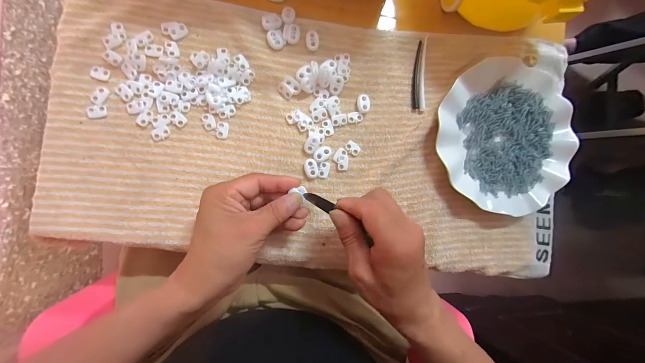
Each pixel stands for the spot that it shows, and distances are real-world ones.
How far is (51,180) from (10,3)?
0.821 metres

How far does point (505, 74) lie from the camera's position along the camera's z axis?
35.3 centimetres

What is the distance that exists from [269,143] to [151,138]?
12.4 centimetres

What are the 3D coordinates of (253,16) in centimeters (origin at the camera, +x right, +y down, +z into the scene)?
(-7.8, -18.7, 32.5)

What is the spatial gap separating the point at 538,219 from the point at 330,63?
0.336 metres

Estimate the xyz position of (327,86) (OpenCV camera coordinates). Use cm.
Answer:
(0.6, -11.0, 33.2)

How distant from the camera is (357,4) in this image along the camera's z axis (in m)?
0.344

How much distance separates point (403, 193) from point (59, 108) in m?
0.382

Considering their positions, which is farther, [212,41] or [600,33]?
[600,33]

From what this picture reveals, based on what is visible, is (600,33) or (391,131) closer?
(391,131)

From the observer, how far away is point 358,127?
34.2 cm

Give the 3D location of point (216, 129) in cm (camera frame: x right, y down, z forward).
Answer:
(-11.6, -5.7, 31.5)

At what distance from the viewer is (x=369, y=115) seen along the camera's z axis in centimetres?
34.4

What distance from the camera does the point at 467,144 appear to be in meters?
0.359

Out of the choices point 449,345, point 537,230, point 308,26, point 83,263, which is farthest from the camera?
point 83,263

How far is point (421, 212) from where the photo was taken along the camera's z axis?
35.0cm

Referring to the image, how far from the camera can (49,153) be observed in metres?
0.288

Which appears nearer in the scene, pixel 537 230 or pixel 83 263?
pixel 537 230

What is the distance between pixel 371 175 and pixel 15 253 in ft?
2.991

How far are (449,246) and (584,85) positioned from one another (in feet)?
3.508

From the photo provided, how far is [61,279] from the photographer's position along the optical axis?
28.52 inches

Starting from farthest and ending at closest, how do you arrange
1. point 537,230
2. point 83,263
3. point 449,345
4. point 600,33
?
point 600,33 → point 83,263 → point 537,230 → point 449,345

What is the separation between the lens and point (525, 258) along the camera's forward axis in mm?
368
